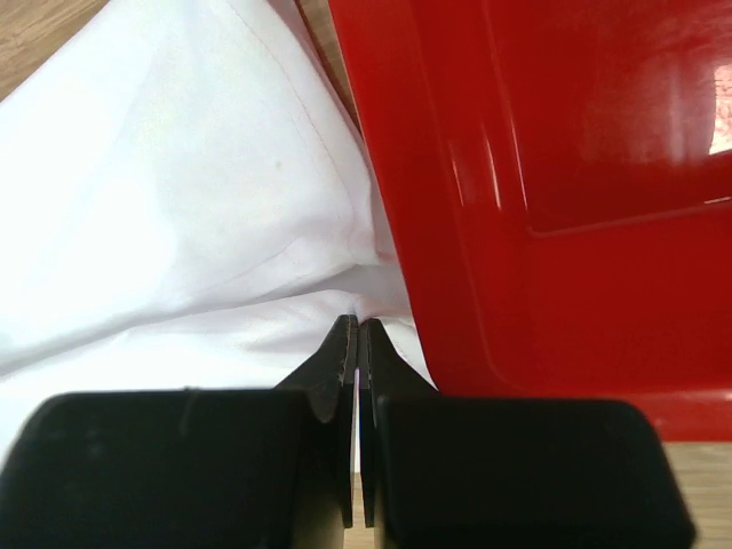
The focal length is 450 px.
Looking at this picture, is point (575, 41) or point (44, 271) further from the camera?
point (44, 271)

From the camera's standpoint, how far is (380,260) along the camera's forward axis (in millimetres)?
173

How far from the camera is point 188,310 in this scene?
8.45 inches

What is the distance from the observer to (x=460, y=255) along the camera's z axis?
0.316 ft

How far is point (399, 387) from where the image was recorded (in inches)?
3.38

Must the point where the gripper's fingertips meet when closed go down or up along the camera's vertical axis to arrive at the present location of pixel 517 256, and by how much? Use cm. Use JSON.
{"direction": "up", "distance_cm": 2.3}

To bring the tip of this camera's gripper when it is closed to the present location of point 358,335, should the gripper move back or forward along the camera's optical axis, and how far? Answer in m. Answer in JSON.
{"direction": "back", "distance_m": 0.026}

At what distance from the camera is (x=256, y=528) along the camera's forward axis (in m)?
0.030

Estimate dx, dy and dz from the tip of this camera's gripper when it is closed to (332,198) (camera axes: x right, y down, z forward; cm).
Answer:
(-1.1, -4.6, 2.0)

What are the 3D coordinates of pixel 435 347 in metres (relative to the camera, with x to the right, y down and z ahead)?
(0.015, 0.016, 0.101)

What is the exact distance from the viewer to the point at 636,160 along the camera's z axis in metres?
0.131

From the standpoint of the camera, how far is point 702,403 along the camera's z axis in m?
0.088

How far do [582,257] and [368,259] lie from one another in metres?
0.076

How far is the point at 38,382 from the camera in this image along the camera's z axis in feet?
0.878

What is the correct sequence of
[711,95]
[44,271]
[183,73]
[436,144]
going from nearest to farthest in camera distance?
1. [436,144]
2. [711,95]
3. [183,73]
4. [44,271]

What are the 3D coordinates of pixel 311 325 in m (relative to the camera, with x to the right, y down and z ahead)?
(-0.024, 0.022, 0.190)

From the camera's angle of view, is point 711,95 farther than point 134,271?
No

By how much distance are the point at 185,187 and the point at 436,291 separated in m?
0.135

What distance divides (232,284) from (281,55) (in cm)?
9.7

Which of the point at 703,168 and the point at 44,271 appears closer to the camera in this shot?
the point at 703,168

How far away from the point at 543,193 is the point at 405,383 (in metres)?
0.087

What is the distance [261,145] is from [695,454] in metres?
0.198

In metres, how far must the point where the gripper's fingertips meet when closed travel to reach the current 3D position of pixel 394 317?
0.031

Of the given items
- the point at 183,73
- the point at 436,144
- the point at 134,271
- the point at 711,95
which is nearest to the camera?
the point at 436,144

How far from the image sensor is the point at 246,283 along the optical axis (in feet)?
0.646

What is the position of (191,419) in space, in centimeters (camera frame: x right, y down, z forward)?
(-1.3, 1.1, 3.4)

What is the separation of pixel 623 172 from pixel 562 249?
0.094 ft
